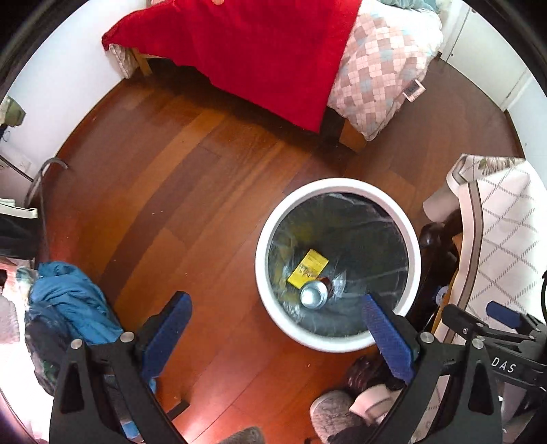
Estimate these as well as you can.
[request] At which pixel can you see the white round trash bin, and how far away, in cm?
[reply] (x=263, y=273), 26.6 centimetres
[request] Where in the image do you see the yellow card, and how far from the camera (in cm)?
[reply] (x=308, y=268), 49.5 centimetres
